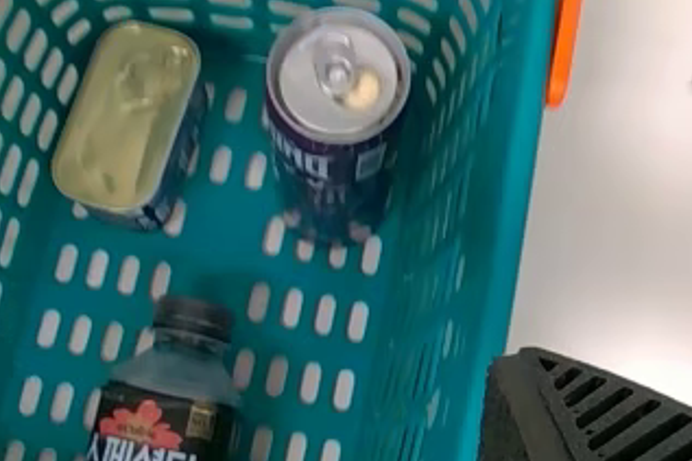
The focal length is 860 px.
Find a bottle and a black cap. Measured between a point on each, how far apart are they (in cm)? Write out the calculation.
Bottle: at (169, 405), depth ≈ 38.6 cm
Black cap: at (197, 317), depth ≈ 40.8 cm
Difference across the image ≈ 4.0 cm
Depth difference = 40.8 − 38.6 = 2.2 cm
Distance = √(difference across the image² + depth difference²) = √(4.0² + 2.2²) = 4.6 cm
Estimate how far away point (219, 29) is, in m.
0.478
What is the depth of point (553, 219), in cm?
32.3
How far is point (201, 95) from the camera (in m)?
0.462
